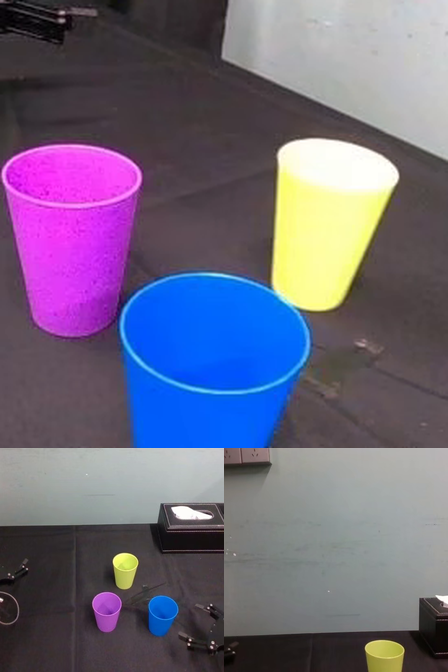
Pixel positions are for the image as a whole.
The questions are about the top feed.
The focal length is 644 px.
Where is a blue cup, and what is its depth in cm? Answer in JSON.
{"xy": [213, 396], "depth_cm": 18.9}
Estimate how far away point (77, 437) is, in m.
0.273
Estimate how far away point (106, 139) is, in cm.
53.4
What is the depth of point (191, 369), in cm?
26.1
